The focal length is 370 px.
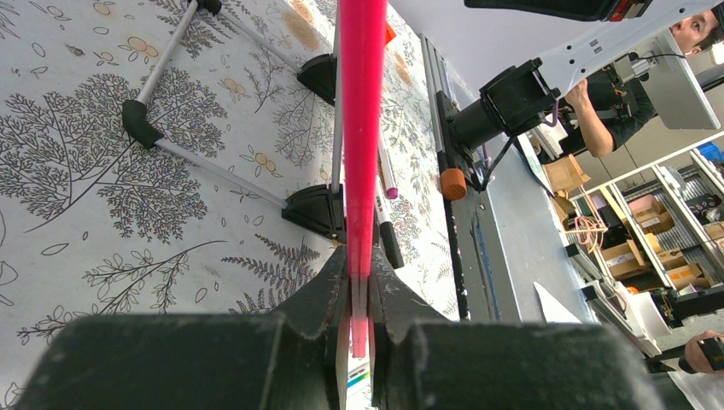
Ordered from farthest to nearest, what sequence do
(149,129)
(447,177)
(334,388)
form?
(447,177), (149,129), (334,388)

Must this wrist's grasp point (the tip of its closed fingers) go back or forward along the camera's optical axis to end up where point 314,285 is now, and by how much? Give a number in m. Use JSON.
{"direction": "back", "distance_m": 0.049}

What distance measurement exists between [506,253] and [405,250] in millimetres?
263

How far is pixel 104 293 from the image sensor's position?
0.14m

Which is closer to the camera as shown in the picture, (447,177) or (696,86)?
(447,177)

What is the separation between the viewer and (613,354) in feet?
0.11

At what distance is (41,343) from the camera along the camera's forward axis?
0.410ft

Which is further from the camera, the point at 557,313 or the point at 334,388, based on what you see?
the point at 557,313

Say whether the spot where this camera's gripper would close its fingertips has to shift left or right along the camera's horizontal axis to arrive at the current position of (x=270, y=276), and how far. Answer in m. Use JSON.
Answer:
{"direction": "left", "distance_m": 0.051}

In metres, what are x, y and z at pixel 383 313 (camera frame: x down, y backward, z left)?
(0.023, -0.081, -0.004)

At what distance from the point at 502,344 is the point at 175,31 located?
0.28 m

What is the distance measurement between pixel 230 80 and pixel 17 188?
0.494ft

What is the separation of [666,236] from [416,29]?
158.19 inches

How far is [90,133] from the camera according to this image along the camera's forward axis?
0.17 metres

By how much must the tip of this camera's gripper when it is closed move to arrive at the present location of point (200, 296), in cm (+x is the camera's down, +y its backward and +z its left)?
(2.3, -2.4, 7.6)

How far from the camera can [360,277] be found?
10.9 cm

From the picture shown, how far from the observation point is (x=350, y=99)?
0.06 metres

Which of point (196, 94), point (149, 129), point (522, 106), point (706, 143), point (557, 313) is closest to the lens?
point (149, 129)

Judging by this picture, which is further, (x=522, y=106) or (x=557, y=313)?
(x=557, y=313)

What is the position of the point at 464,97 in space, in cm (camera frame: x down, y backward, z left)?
(-24.3, -79.9, -22.1)

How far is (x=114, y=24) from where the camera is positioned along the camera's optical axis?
0.21 metres

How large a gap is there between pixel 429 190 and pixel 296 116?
0.19 meters

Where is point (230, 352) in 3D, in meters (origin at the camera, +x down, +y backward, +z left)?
(0.013, -0.033, 0.012)

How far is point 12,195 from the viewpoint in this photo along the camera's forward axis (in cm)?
13.8

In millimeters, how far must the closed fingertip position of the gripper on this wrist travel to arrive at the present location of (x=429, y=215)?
263

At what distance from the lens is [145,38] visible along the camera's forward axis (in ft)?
0.72

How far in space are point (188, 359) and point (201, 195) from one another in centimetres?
18.3
